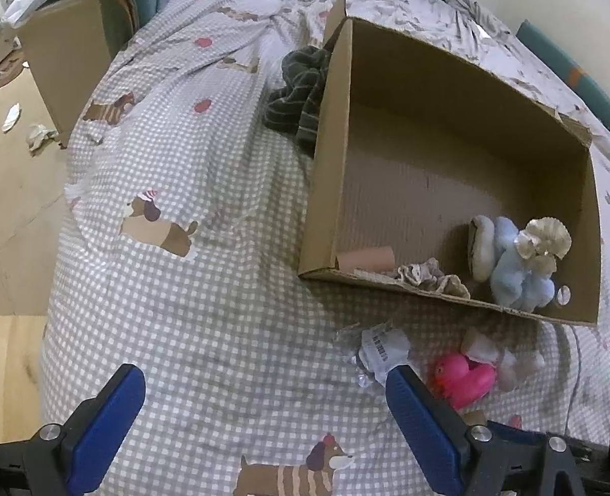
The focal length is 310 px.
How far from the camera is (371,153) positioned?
0.276 m

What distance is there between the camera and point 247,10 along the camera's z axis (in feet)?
1.398

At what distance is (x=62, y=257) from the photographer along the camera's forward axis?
0.220 meters

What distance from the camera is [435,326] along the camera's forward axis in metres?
0.227

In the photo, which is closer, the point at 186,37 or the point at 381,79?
the point at 381,79

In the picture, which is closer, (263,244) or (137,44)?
(263,244)

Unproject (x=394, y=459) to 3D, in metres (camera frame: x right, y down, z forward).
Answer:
(0.068, 0.144, 0.176)

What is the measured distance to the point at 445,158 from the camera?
0.951ft

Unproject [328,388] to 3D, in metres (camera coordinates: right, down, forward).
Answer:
(0.018, 0.093, 0.193)

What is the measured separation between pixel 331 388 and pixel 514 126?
295 millimetres

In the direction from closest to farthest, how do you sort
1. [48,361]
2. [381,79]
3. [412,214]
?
[48,361] < [381,79] < [412,214]

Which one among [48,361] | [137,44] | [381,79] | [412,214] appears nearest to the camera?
[48,361]

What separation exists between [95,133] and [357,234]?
333 millimetres

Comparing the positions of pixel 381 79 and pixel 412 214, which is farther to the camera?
pixel 412 214

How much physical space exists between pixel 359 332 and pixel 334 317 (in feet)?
0.069

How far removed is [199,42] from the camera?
364mm

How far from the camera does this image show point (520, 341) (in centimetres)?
24.0

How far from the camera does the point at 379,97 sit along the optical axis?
26.4 cm

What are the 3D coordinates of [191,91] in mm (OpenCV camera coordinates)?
(-129, -192, 324)

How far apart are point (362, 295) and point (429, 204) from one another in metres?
0.119

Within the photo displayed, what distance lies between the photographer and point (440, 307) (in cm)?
23.4

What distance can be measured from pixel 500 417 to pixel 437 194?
0.705 ft

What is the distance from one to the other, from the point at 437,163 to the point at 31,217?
3.635 ft
